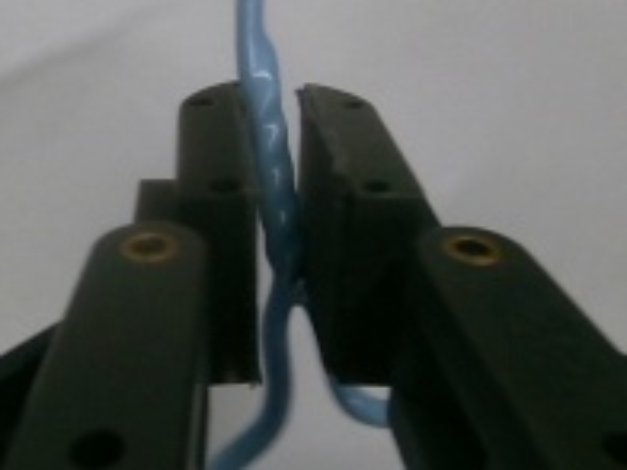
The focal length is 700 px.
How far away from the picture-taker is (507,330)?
6.7cm

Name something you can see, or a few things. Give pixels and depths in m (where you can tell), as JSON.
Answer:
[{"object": "white tabletop", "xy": [590, 20], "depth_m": 0.246}, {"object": "light-blue wire hanger", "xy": [267, 123]}]

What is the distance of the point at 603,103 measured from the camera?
23.4 centimetres

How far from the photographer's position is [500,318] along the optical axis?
0.226 ft

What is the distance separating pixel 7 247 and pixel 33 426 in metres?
0.089

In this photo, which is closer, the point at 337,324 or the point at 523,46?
the point at 337,324

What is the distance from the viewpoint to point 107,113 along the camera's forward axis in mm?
151

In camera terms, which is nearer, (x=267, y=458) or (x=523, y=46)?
(x=267, y=458)

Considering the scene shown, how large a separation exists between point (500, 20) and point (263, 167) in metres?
0.152

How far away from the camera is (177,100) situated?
0.526 feet

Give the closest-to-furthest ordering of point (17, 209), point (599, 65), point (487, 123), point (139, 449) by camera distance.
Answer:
point (139, 449) → point (17, 209) → point (487, 123) → point (599, 65)

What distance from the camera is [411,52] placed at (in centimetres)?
20.2

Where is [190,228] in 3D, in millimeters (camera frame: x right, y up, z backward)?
(-15, 1, -84)

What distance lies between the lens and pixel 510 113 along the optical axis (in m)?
0.212

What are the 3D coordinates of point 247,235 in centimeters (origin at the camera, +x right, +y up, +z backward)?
(-0.8, 0.0, -8.6)

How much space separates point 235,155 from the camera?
0.095 meters

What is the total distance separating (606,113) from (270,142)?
0.164 metres

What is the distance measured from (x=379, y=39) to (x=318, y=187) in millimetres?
115
